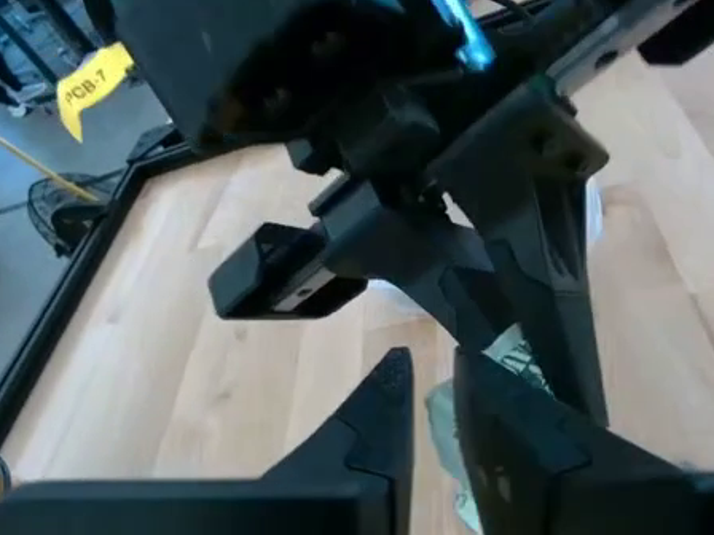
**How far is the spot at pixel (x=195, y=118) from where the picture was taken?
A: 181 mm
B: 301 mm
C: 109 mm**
C

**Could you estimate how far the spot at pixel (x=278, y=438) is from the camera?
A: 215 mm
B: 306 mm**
B

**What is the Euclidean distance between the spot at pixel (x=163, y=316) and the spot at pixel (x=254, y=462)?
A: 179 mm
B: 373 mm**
A

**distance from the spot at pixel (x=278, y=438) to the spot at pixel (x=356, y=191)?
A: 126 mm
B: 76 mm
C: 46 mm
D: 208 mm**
D

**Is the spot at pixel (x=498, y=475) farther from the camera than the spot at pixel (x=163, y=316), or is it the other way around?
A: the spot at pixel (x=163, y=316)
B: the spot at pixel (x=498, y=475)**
A

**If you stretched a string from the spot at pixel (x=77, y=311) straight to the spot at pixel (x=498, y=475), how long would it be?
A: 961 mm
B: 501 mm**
B

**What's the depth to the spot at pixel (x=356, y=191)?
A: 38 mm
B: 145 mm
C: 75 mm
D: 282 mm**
B

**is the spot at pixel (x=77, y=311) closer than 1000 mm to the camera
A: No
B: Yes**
B

